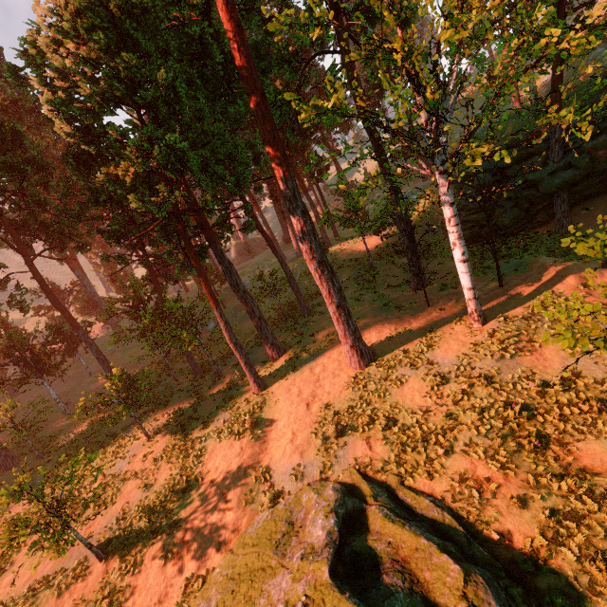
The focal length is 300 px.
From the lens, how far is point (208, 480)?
1475 cm

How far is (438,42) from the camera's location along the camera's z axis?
8.78 metres

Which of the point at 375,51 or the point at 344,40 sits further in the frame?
the point at 344,40

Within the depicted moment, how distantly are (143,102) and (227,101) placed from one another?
171 inches

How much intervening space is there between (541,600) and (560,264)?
16184 mm

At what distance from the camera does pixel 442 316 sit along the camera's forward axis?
18.3m

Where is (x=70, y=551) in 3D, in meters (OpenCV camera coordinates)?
(-10.95, 11.66, 14.27)

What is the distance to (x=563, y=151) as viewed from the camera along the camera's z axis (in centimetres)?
2050

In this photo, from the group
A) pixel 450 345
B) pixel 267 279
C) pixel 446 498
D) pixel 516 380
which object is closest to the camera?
pixel 446 498

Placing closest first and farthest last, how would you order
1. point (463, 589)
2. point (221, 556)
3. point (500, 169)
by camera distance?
point (463, 589) → point (221, 556) → point (500, 169)

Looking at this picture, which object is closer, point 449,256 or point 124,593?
point 124,593

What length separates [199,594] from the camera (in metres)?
9.76

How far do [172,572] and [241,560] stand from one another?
488cm

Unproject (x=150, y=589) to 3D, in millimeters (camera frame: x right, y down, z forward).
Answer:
(-5902, 11019, 11695)

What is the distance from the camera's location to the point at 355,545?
7941 mm

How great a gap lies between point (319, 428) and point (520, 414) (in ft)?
26.7

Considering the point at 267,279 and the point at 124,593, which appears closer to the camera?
the point at 124,593

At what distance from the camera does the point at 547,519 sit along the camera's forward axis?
7875mm

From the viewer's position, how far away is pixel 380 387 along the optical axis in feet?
49.5

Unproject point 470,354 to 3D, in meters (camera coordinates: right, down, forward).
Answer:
(7.79, 2.36, 14.12)

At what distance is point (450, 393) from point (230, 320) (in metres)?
29.8

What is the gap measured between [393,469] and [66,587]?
1455 centimetres

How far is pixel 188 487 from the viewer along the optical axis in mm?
14867
